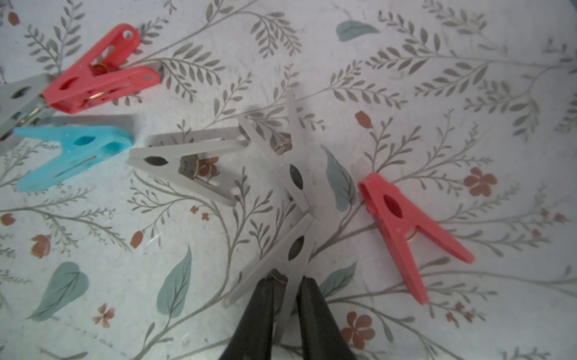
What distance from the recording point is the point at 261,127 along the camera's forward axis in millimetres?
109

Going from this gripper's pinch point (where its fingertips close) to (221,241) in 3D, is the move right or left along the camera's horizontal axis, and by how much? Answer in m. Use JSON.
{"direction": "left", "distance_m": 0.034}

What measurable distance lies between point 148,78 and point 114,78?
0.01 meters

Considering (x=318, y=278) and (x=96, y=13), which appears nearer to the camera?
(x=318, y=278)

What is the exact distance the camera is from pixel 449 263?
3.83 inches

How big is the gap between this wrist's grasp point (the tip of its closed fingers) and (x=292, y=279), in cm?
0.6

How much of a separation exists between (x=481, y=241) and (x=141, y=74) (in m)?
0.19

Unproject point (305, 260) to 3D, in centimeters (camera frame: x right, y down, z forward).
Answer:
(1.0, 3.9, 10.0)

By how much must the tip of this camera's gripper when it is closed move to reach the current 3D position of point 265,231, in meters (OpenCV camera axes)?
(-0.011, -0.025, 0.007)

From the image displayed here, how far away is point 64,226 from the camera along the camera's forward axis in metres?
0.11

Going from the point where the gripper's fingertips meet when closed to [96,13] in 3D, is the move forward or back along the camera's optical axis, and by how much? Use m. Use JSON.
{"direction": "forward", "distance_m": 0.026}

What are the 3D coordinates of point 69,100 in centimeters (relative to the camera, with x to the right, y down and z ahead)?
(-11.2, -3.7, 10.4)

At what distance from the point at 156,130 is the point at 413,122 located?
0.453 feet

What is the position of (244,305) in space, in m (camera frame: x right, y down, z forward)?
(-0.020, 0.059, 0.099)

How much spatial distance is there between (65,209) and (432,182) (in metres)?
0.19

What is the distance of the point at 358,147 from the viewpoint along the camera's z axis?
0.346ft

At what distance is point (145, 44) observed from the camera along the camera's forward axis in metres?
0.12

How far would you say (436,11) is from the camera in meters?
0.11

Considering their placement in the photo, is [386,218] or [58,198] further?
[58,198]

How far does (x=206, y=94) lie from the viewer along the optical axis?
11.2cm

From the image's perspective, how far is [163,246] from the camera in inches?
4.10

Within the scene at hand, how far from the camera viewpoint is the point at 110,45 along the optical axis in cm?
10.7

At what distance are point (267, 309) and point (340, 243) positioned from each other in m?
0.04

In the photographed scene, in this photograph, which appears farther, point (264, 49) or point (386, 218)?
point (264, 49)

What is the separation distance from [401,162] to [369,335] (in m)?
0.08
